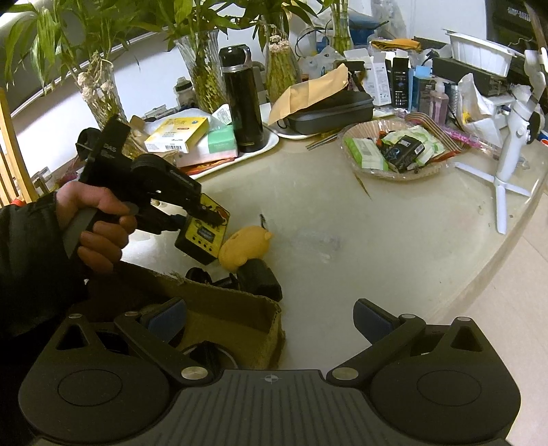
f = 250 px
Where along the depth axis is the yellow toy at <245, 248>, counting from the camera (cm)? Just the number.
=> 30.0
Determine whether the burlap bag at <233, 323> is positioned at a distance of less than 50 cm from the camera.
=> Yes
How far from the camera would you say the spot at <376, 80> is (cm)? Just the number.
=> 58.3
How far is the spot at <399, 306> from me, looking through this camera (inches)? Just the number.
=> 10.4
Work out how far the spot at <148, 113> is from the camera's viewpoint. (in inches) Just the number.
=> 34.5
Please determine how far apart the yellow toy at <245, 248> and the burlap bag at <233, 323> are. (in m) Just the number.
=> 0.087
